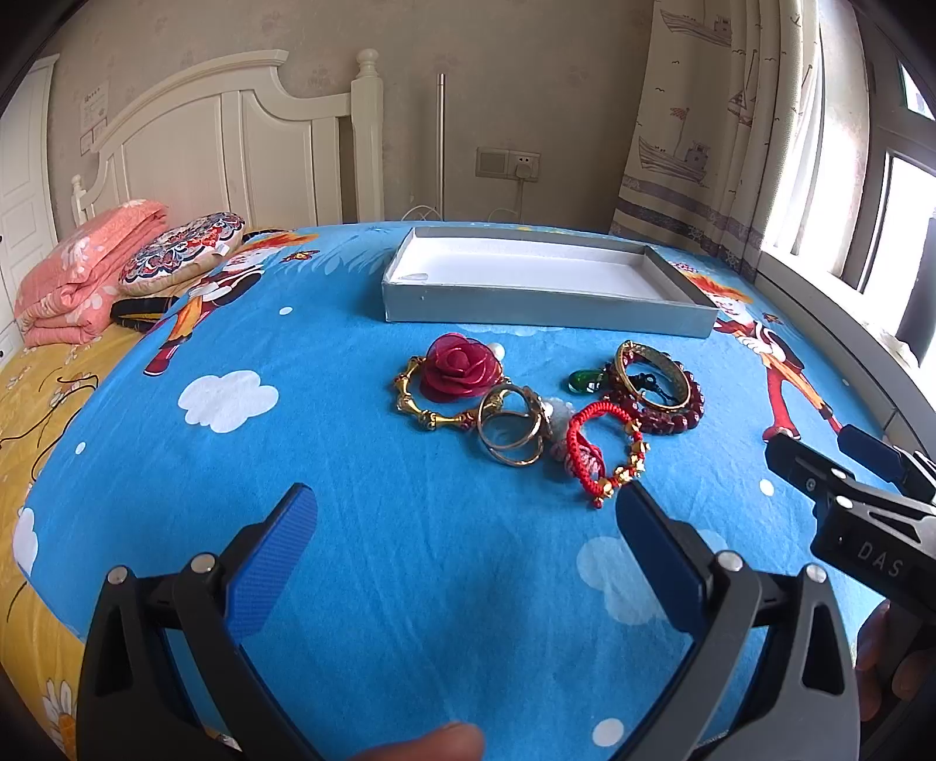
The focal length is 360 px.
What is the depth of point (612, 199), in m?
0.921
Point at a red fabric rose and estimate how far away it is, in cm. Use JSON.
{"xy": [460, 366], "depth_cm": 20.7}
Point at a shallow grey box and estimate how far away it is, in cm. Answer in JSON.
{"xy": [495, 276], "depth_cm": 35.2}
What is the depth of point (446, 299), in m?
0.265
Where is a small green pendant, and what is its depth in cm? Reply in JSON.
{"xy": [583, 381], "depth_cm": 22.2}
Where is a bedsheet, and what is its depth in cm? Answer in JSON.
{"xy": [456, 585], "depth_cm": 13.1}
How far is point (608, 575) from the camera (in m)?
0.132
